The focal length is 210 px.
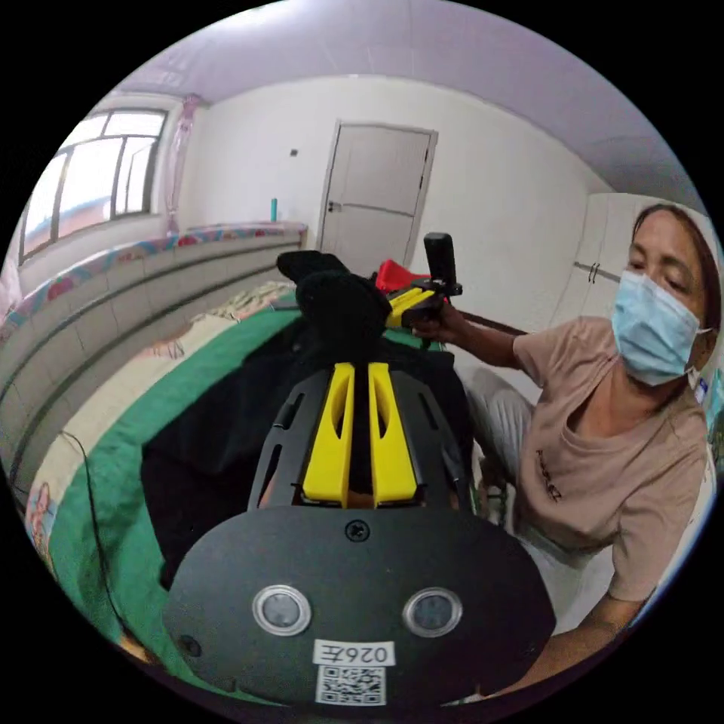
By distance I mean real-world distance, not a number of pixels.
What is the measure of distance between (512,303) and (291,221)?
295.2cm

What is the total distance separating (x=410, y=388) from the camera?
0.104 meters

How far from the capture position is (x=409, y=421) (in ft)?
0.283

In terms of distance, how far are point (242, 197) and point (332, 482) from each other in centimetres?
340.5

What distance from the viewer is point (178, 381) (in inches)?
15.92

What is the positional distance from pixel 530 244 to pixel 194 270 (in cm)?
328.6

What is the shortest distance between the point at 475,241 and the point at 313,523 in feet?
9.023

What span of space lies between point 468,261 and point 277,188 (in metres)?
2.492

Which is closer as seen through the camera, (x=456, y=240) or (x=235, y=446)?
(x=235, y=446)

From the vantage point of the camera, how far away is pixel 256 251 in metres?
1.578

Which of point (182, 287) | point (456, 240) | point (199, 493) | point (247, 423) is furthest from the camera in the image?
point (456, 240)

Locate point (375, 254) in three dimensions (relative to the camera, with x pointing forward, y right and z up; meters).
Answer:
(2.283, 0.126, 1.328)

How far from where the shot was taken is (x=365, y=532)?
0.153 feet

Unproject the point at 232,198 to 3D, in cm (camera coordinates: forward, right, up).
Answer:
(199.1, -179.1, 229.8)

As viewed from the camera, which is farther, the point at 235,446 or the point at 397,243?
the point at 397,243

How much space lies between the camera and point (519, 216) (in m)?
1.681

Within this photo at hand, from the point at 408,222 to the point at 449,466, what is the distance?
102.53 inches

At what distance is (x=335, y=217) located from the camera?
210.9cm

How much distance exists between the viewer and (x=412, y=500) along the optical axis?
61 mm

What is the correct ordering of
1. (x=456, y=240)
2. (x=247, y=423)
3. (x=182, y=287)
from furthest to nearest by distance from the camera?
1. (x=456, y=240)
2. (x=182, y=287)
3. (x=247, y=423)

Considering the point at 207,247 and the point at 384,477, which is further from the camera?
the point at 207,247

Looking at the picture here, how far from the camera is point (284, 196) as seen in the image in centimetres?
199.9

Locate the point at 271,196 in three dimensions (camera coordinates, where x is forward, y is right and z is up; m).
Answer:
(1.994, -1.171, 2.151)
